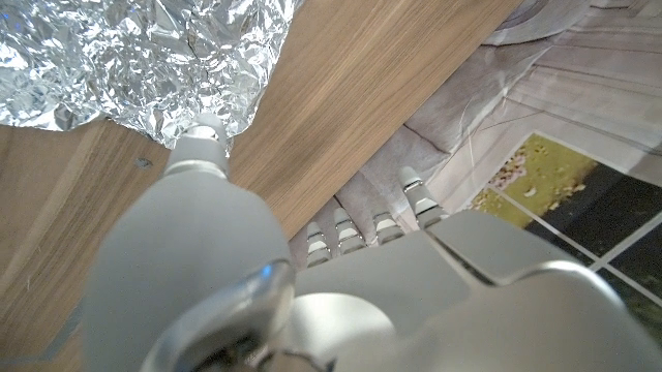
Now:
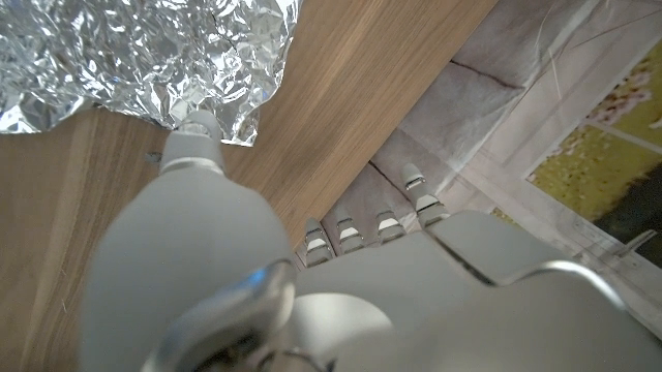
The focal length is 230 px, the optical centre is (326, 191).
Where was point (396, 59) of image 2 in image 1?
[354, 117]
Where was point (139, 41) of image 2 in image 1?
[149, 80]
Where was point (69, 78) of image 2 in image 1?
[93, 98]
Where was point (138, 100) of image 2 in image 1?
[139, 119]
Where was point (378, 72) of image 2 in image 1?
[338, 125]
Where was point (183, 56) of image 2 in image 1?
[180, 93]
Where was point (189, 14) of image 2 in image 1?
[189, 68]
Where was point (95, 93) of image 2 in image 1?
[109, 110]
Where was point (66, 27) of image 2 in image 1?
[100, 66]
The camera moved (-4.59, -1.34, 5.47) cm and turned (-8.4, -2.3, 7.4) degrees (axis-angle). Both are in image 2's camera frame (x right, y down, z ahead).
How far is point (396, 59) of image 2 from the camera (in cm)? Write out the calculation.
Match in image 1: (354, 117)
Lens distortion: small, but non-square pixels can throw off triangulation
Estimated depth ≈ 28.5 cm
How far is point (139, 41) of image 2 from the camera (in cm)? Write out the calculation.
Match in image 1: (149, 80)
Lens distortion: small, but non-square pixels can throw off triangulation
Estimated depth ≈ 15.4 cm
